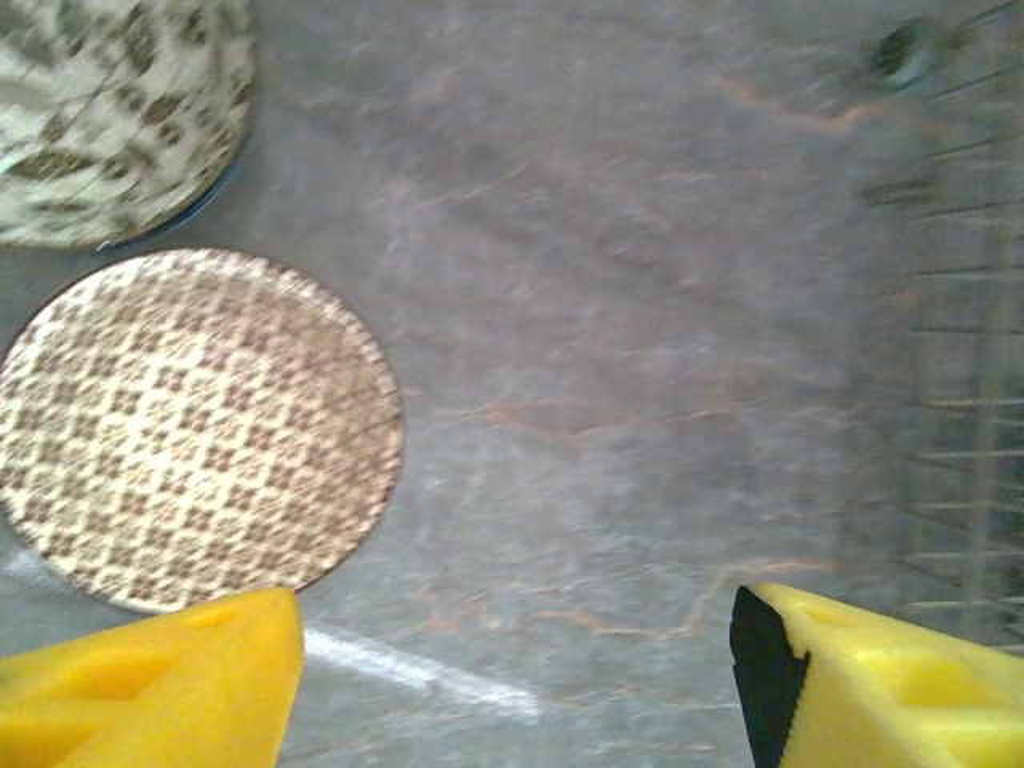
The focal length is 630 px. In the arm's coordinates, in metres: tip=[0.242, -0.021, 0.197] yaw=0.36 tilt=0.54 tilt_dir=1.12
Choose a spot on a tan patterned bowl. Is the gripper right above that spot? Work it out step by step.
Tan patterned bowl: pixel (192, 424)
Spot straight below the gripper: (356, 453)
Offset right in the picture ≈ -0.056 m
Offset up in the picture ≈ 0.009 m
Picture right, in the arm's axes = (cos(yaw), sin(yaw)) = (cos(0.36), sin(0.36)) = (0.936, 0.352)
Picture up, in the arm's axes = (-sin(yaw), cos(yaw)) = (-0.352, 0.936)
Move = offset right × picture right + offset up × picture up = -0.056 × (0.936, 0.352) + 0.009 × (-0.352, 0.936) = (-0.056, -0.011) m
New position = tip + move = (0.242, -0.021) + (-0.056, -0.011) = (0.186, -0.032) m
Distance to move = √((-0.056)² + (-0.011)²) = 0.057 m
Lined up (within 0.02 m)? 0.057 ≥ 0.02, so no
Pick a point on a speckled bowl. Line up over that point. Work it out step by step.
Speckled bowl: pixel (112, 112)
Spot straight below the gripper: (356, 453)
Offset right in the picture ≈ -0.072 m
Offset up in the picture ≈ 0.117 m
Picture right, in the arm's axes = (cos(yaw), sin(yaw)) = (cos(0.36), sin(0.36)) = (0.936, 0.352)
Picture up, in the arm's axes = (-sin(yaw), cos(yaw)) = (-0.352, 0.936)
Move = offset right × picture right + offset up × picture up = -0.072 × (0.936, 0.352) + 0.117 × (-0.352, 0.936) = (-0.109, 0.084) m
New position = tip + move = (0.242, -0.021) + (-0.109, 0.084) = (0.133, 0.063) m
Distance to move = √((-0.109)² + 0.084²) = 0.138 m
Lined up to begin with (within 0.02 m)? 0.138 ≥ 0.02, so no
